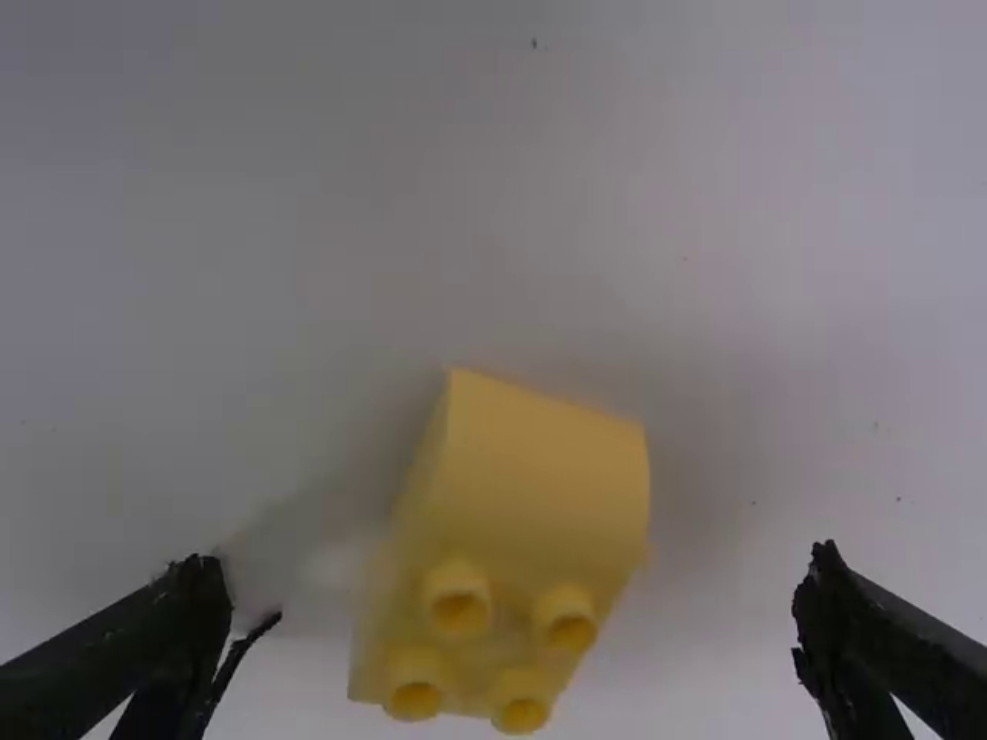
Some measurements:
how much do we shift the wrist sideways to center the fingers on the yellow block located at (540, 480)
Use a full sentence.
Answer: The TCP must translate sideways to align with the yellow block located at (540, 480), by 4 mm right.
wrist camera: gripper needs up or down to point at the yellow block located at (540, 480)? Use a full sentence.
Answer: In the camera picture, the vertical way to aim at the yellow block located at (540, 480) is up.
